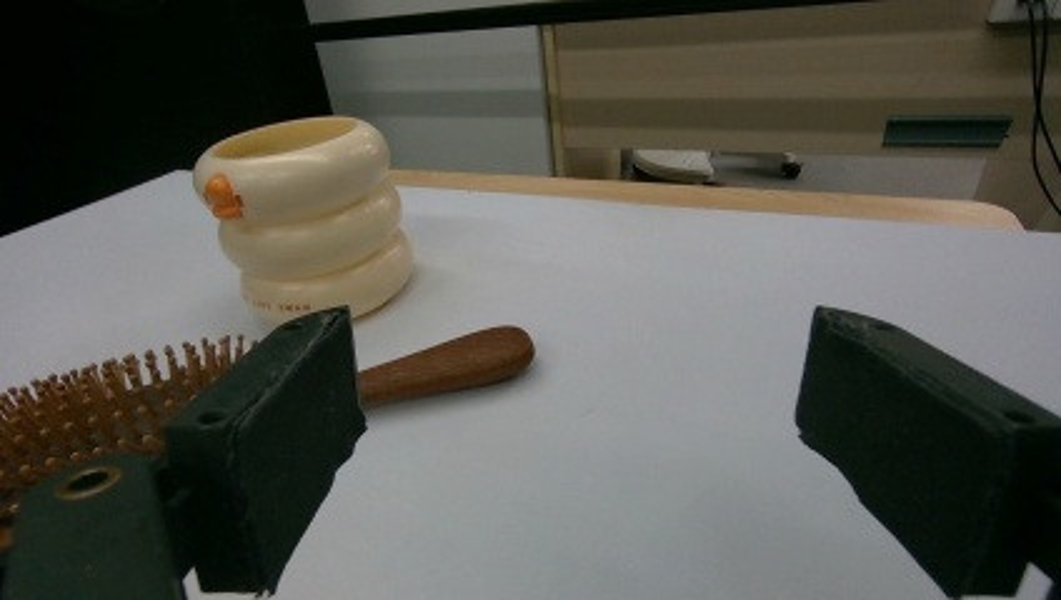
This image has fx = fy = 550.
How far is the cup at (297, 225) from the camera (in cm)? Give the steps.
Actual size ≈ 9.6 cm
Edge pixels: (220, 244), (398, 202)
Size in the image = √((398 - 220)² + (244 - 202)²) = 183 px
Distance from the camera = focal length · actual size / size in the image = 550 · 9.6 / 183 = 28.9 cm
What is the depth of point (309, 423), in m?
0.08
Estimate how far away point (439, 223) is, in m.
0.42
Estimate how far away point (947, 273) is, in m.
0.29
